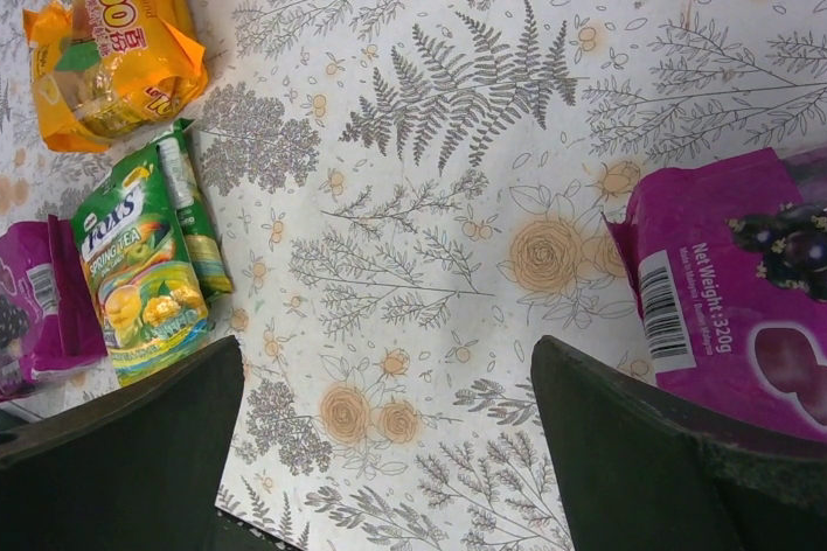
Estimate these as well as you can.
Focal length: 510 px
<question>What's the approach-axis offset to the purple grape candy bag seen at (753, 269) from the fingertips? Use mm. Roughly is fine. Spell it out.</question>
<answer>thirty-nine millimetres</answer>
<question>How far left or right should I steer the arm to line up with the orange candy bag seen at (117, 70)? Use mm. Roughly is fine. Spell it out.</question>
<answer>two hundred six millimetres left</answer>
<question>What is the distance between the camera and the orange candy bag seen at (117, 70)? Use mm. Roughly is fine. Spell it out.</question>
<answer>three hundred eighty millimetres</answer>
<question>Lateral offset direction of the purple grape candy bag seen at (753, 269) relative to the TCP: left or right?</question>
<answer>right</answer>
